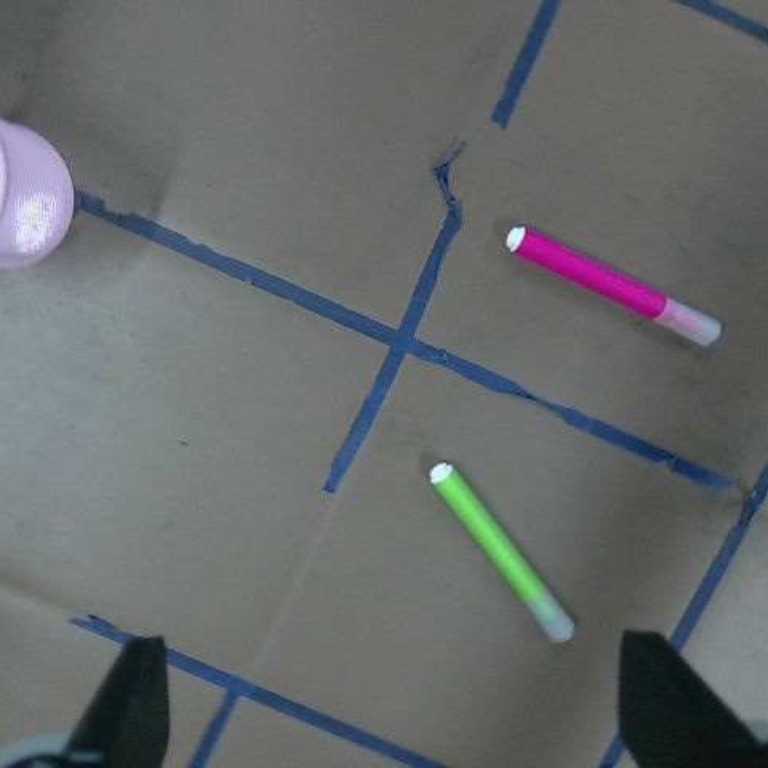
> Relative to the gripper, where exactly is the pink pen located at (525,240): left/right, above/below, ahead/behind?
Right 95 mm, up 115 mm and forward 271 mm.
